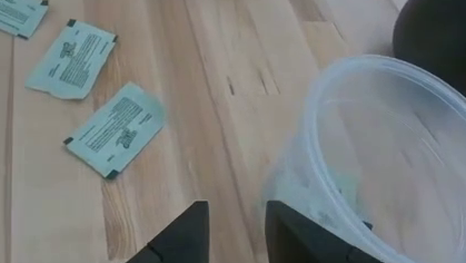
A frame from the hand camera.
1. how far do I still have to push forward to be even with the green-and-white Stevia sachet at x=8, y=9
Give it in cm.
About 15.5 centimetres, forward only.
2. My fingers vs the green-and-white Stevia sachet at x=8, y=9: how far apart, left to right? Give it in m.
0.138 metres to the left or so.
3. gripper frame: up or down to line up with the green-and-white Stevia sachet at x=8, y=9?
Shift up.
